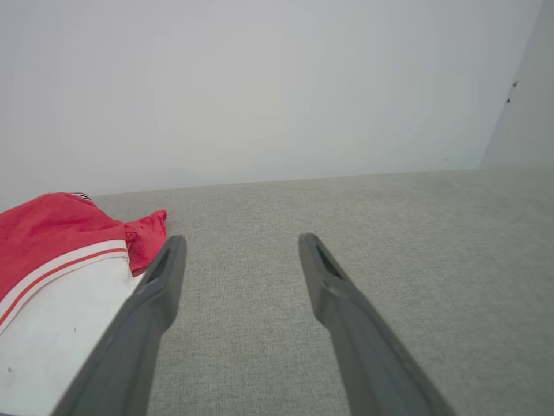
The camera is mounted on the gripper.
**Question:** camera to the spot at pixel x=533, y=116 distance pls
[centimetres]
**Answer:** ~74.0 cm

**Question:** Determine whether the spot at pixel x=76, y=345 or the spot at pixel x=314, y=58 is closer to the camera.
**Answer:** the spot at pixel x=76, y=345

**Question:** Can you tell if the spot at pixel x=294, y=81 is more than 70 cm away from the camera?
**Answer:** no

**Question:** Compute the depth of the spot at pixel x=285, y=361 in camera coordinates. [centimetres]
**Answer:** ~20.8 cm

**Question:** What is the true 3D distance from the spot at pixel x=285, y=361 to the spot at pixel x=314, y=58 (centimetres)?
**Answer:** ~53.3 cm

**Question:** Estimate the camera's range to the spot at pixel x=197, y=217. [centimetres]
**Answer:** ~36.6 cm

